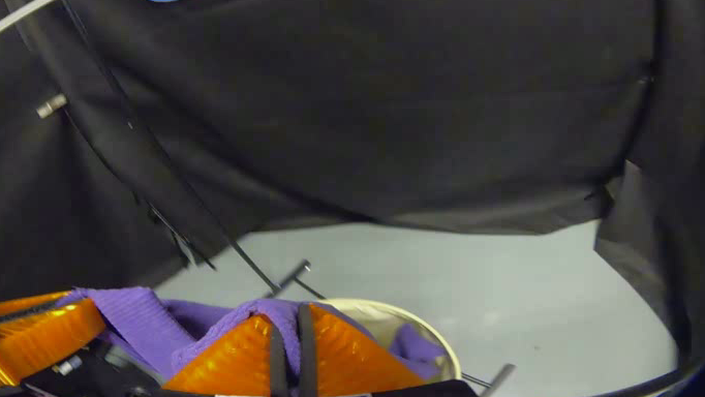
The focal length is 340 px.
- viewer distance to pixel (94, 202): 920 mm.
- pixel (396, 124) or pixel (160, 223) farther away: Pixel (160, 223).
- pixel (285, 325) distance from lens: 122 mm.
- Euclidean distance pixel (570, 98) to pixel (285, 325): 838 mm.
